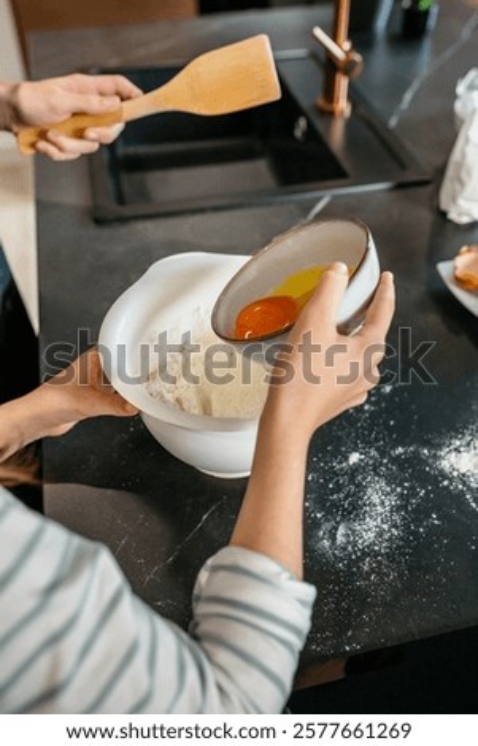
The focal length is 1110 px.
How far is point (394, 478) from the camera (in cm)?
110.5
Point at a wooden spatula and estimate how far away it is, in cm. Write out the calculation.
Location: (189, 91)
Endpoints: (21, 142), (272, 65)
Apparent span = sqrt((272 - 21)^2 + (142 - 65)^2) = 263 px
Actual span: about 29.6 cm
Distance from the camera = focal length * actual span / apparent span = 1110 * 29.6 / 263 = 124.9 cm
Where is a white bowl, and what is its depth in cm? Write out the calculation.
Location: (135, 361)
Endpoints: (153, 265), (202, 470)
Apparent span = sqrt((202 - 153)^2 + (470 - 265)^2) = 211 px
Actual span: about 20.8 cm
Distance from the camera = focal length * actual span / apparent span = 1110 * 20.8 / 211 = 109.4 cm
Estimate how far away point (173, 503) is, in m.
1.09
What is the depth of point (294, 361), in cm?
94.5
